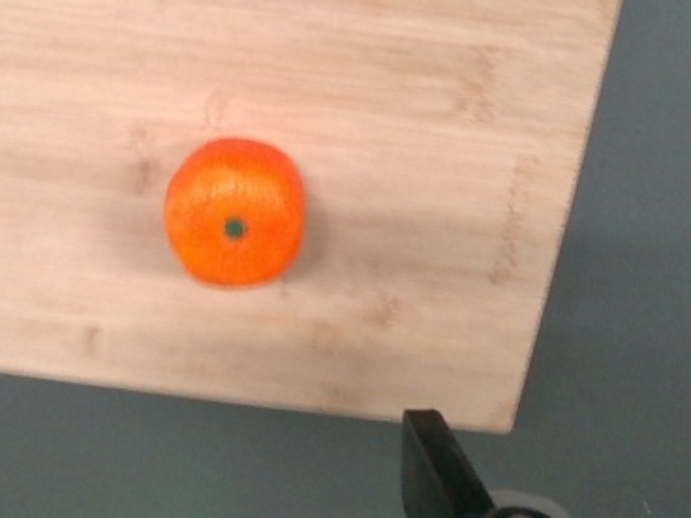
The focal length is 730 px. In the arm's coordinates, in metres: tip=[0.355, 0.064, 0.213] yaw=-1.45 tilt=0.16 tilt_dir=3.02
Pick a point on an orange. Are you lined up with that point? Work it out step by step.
Orange: pixel (235, 196)
Going straight down, the gripper lands at: (227, 243)
Gap right in the image ≈ 0.003 m
Gap up in the image ≈ 0.020 m
Image right, in the arm's axes = (cos(yaw), sin(yaw)) = (cos(-1.45), sin(-1.45)) = (0.121, -0.993)
Image up, in the arm's axes = (-sin(yaw), cos(yaw)) = (0.993, 0.121)
Move = gap right * image right + gap up * image up = 0.003 * (0.121, -0.993) + 0.020 * (0.993, 0.121) = (0.020, -0.001) m
Target = tip + move = (0.355, 0.064) + (0.020, -0.001) = (0.375, 0.063) m
Distance to move = sqrt(0.020^2 + (-0.001)^2) = 0.02002 m
Lined up (within 0.02 m)? 0.02002 >= 0.02, so no
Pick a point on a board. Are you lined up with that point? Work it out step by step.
Board: pixel (89, 45)
Going straight down, the gripper lands at: (227, 243)
Gap right in the image ≈ -0.069 m
Gap up in the image ≈ 0.081 m
Image right, in the arm's axes = (cos(yaw), sin(yaw)) = (cos(-1.45), sin(-1.45)) = (0.121, -0.993)
Image up, in the arm's axes = (-sin(yaw), cos(yaw)) = (0.993, 0.121)
Move = gap right * image right + gap up * image up = -0.069 * (0.121, -0.993) + 0.081 * (0.993, 0.121) = (0.072, 0.078) m
Target = tip + move = (0.355, 0.064) + (0.072, 0.078) = (0.427, 0.142) m
Distance to move = sqrt(0.072^2 + 0.078^2) = 0.106 m
Lined up (within 0.02 m)? 0.106 >= 0.02, so no
